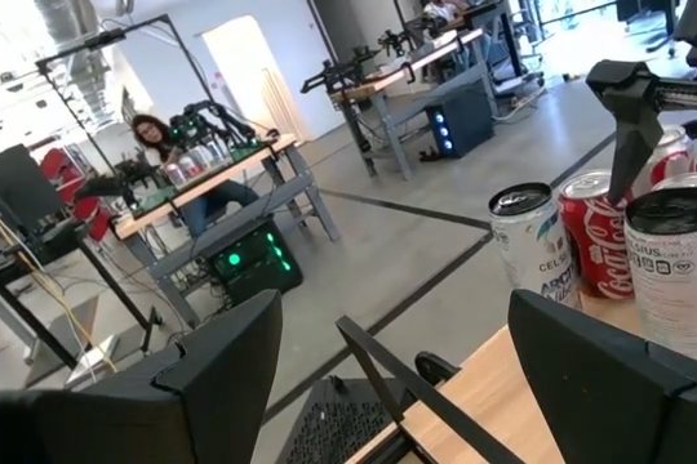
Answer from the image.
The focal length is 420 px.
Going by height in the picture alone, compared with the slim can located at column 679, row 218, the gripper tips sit lower.
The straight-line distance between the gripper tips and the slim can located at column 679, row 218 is 0.252 m.
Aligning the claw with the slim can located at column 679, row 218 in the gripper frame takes 0.196 m to the right and 0.024 m down.
